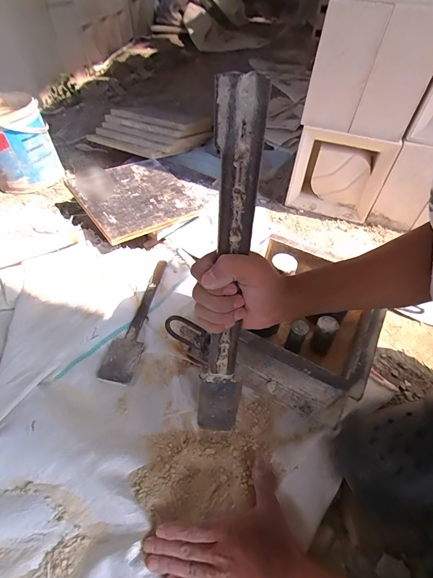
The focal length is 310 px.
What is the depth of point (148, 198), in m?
0.745
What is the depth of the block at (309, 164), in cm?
75.2
